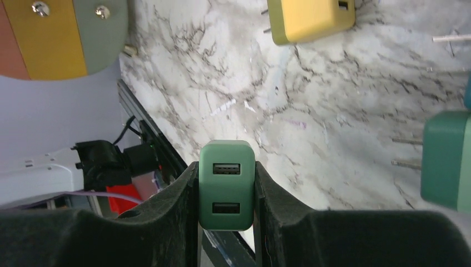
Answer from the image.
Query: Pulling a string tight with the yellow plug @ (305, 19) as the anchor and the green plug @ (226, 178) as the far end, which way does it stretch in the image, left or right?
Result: left
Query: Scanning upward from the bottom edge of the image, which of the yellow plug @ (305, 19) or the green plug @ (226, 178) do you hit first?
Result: the green plug
